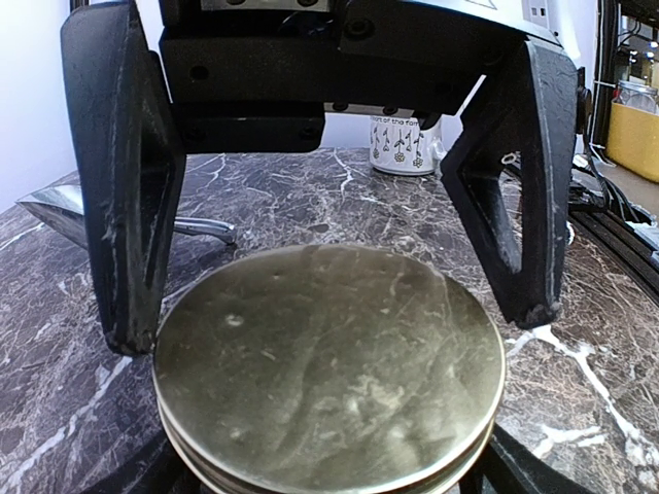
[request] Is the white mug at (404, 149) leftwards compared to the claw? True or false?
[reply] false
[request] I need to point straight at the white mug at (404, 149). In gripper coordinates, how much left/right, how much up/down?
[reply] 89 millimeters to the right / 35 millimeters up
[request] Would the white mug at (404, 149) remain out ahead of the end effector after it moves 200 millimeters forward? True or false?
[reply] true
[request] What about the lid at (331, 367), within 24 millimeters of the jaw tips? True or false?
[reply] false
